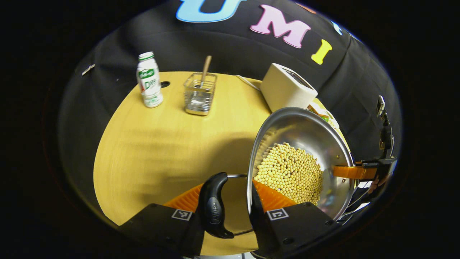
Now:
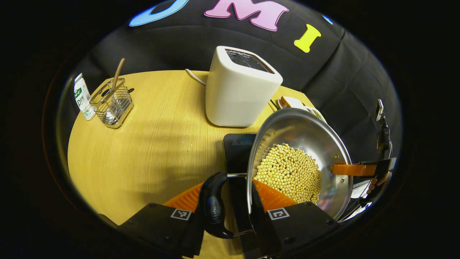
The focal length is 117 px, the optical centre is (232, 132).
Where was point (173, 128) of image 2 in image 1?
[254, 119]
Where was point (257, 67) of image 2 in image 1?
[303, 85]
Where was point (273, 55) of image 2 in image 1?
[296, 68]
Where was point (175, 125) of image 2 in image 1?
[254, 117]
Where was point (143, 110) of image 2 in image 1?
[223, 104]
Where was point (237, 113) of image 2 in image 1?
hidden
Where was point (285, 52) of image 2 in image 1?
[304, 65]
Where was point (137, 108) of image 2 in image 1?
[215, 101]
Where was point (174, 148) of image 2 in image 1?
hidden
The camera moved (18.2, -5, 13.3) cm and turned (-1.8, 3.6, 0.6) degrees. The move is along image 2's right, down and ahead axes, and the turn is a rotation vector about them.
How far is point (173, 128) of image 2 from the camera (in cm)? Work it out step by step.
In image 1: (254, 119)
Lens distortion: too large to triangulate
Estimated depth ≈ 24.1 cm
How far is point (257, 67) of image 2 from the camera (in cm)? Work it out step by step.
In image 1: (303, 85)
Lens distortion: too large to triangulate
Estimated depth ≈ 21.1 cm
